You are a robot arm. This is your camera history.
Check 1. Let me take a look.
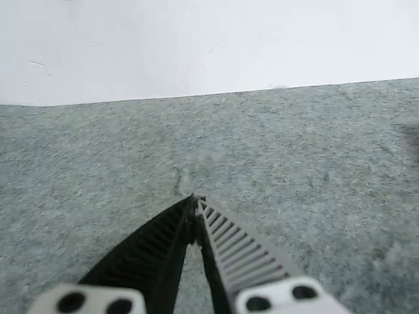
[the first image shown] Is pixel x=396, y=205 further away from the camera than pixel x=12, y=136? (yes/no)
No.
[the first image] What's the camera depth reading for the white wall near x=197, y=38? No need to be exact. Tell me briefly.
Close to 0.41 m.
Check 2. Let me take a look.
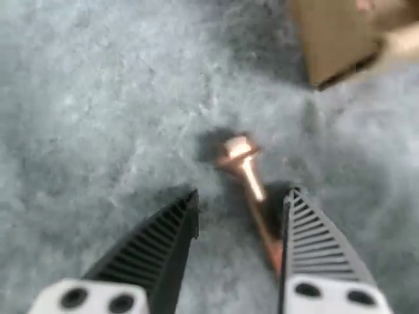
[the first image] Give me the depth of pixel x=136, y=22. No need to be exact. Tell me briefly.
I'd estimate 0.41 m.
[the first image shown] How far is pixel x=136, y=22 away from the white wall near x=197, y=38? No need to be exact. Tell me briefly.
roughly 0.09 m
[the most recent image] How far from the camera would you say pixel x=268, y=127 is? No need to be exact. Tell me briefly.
Maybe 0.13 m.
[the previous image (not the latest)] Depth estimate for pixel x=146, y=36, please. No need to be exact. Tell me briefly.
That's 0.42 m.
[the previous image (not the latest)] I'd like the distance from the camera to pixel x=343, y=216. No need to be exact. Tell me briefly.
It's about 0.25 m away.
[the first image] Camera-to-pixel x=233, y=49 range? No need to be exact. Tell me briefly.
It's roughly 0.42 m from the lens.
